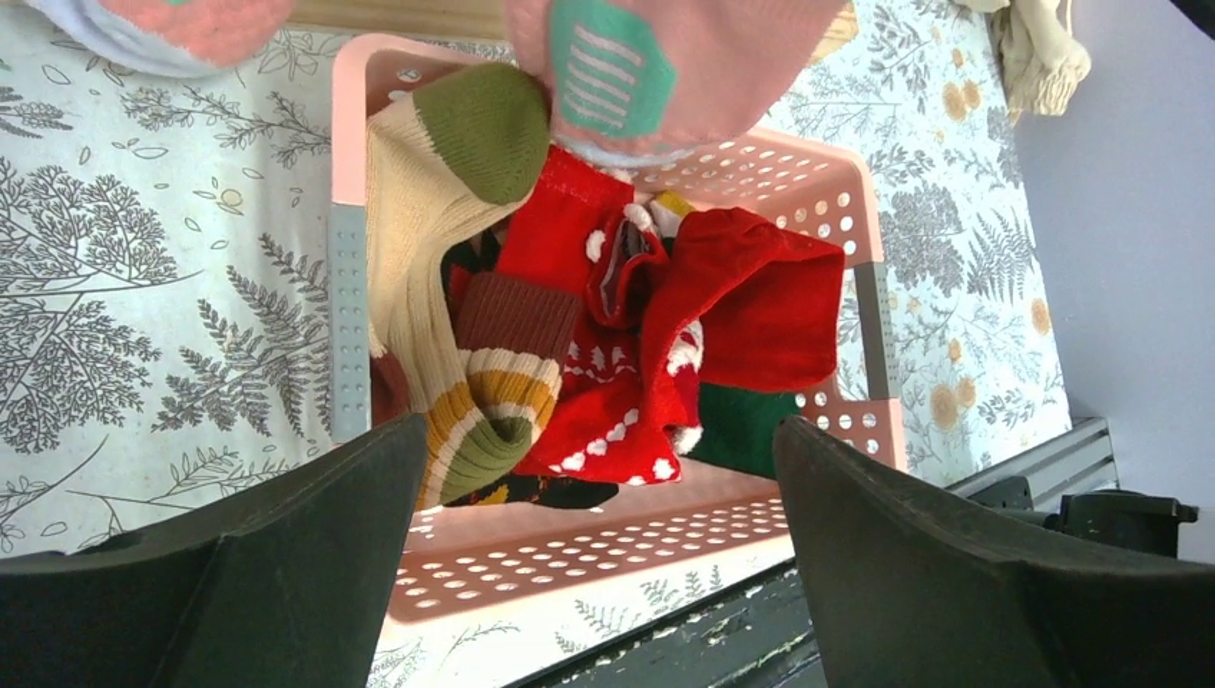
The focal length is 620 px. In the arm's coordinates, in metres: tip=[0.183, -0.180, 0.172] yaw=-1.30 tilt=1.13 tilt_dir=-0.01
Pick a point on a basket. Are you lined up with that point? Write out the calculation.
Basket: at (492, 555)
Where the gripper would land if it went straight down: (474, 439)
Error right in the picture ≈ 0.029 m
Error up in the picture ≈ -0.050 m
Picture right, in the arm's axes = (cos(yaw), sin(yaw)) = (cos(-1.30), sin(-1.30)) = (0.267, -0.964)
Picture up, in the arm's axes = (-sin(yaw), cos(yaw)) = (0.964, 0.267)
Move = error right * picture right + error up * picture up = 0.029 * (0.267, -0.964) + (-0.050) * (0.964, 0.267) = (-0.040, -0.041) m
Goal = tip + move = (0.183, -0.180) + (-0.040, -0.041) = (0.143, -0.221) m
Length of the move = sqrt((-0.040)^2 + (-0.041)^2) = 0.057 m
Lined up (within 0.02 m)? 0.057 >= 0.02, so no
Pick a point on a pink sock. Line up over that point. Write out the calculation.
Pink sock: at (668, 72)
Where the gripper would land if it went straight down: (474, 439)
Error right in the picture ≈ 0.029 m
Error up in the picture ≈ 0.113 m
Picture right, in the arm's axes = (cos(yaw), sin(yaw)) = (cos(-1.30), sin(-1.30)) = (0.267, -0.964)
Picture up, in the arm's axes = (-sin(yaw), cos(yaw)) = (0.964, 0.267)
Move = error right * picture right + error up * picture up = 0.029 * (0.267, -0.964) + 0.113 * (0.964, 0.267) = (0.117, 0.002) m
Goal = tip + move = (0.183, -0.180) + (0.117, 0.002) = (0.300, -0.178) m
Length of the move = sqrt(0.117^2 + 0.002^2) = 0.117 m
Lined up before the move (within 0.02 m)? 0.117 >= 0.02, so no
